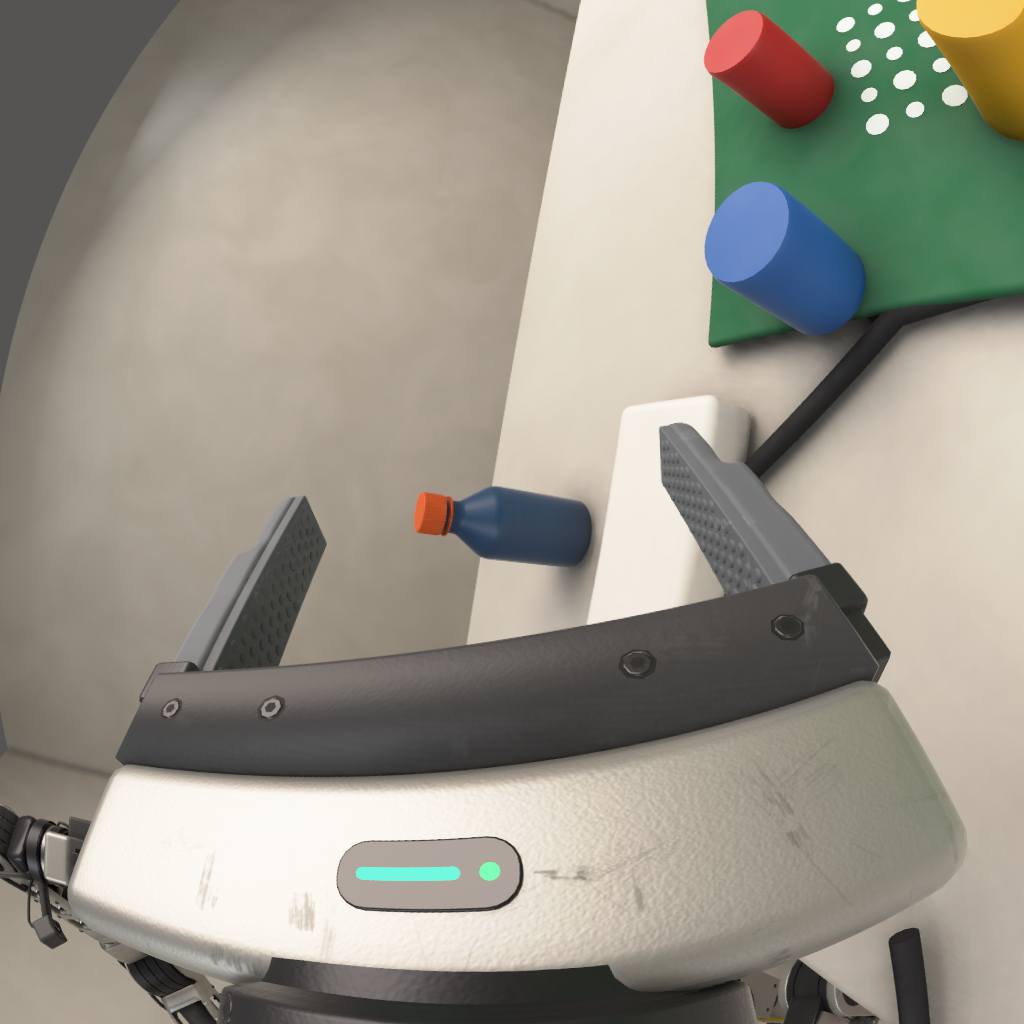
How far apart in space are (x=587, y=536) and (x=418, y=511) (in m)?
0.14

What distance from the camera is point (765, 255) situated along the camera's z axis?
0.559 ft

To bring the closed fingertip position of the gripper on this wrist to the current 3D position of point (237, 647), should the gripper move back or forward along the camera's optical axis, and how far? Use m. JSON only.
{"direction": "back", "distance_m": 0.054}

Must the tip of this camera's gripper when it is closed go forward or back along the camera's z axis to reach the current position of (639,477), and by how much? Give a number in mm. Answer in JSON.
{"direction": "forward", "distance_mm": 149}

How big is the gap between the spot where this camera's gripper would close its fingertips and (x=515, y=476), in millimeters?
431

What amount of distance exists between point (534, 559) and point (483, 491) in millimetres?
69

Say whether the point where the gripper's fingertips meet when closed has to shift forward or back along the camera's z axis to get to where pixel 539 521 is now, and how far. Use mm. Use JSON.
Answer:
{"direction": "forward", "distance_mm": 239}

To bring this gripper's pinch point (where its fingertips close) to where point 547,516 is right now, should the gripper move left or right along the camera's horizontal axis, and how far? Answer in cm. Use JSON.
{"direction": "right", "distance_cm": 3.7}

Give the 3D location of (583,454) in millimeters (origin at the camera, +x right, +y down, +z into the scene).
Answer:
(64, -52, 446)

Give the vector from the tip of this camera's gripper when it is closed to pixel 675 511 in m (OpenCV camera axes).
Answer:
(0.099, 0.007, 0.114)

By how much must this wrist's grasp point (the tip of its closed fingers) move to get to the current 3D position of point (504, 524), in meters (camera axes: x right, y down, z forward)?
(0.004, 0.017, 0.227)

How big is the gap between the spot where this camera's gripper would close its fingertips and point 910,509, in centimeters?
18.6

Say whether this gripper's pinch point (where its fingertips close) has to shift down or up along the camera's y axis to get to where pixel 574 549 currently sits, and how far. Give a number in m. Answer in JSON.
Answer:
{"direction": "down", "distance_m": 0.038}

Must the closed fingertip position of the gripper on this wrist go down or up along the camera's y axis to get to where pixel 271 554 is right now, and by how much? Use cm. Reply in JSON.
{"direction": "down", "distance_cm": 1.9}

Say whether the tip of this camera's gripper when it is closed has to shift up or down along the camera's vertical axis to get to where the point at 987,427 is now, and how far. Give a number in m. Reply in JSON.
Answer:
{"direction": "up", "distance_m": 0.027}

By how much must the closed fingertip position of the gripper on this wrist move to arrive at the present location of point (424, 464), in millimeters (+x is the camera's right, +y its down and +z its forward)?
(-332, -178, 1775)

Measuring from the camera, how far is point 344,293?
173.5 cm

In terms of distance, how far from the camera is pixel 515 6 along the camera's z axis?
1.81 meters

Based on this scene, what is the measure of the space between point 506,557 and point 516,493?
52mm

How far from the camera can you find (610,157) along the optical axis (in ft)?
1.51
